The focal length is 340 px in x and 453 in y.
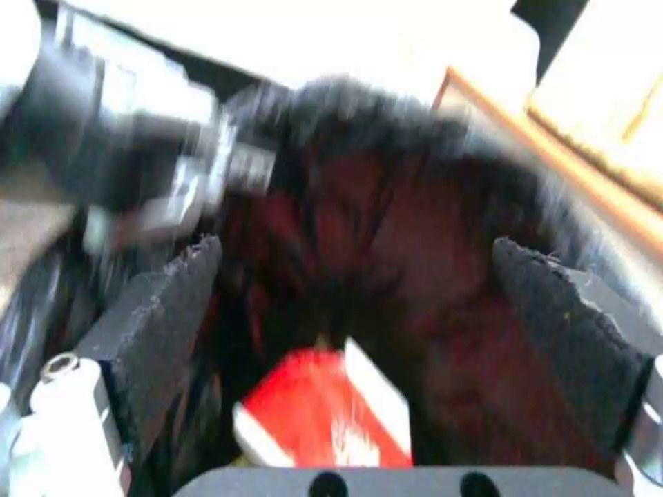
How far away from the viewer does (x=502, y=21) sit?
2.057 feet

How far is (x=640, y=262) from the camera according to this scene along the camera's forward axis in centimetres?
29.6

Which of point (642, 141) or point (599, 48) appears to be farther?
point (599, 48)

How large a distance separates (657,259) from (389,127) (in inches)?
10.72

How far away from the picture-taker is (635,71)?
2.026 feet

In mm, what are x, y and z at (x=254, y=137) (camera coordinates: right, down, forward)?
(-40, -43, 171)

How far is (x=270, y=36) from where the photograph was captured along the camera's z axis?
1.365 ft

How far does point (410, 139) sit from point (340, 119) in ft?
0.138

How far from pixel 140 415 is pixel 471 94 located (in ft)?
1.585

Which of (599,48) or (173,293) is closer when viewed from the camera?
(173,293)

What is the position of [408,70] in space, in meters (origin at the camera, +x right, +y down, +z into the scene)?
(0.103, -0.181, 0.447)

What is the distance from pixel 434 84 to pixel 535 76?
408mm

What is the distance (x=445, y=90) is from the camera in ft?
1.629

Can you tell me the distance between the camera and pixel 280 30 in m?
0.414

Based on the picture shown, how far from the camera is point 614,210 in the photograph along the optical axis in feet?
1.029

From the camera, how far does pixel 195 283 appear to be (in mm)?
104

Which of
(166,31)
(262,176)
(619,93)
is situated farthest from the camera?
(619,93)
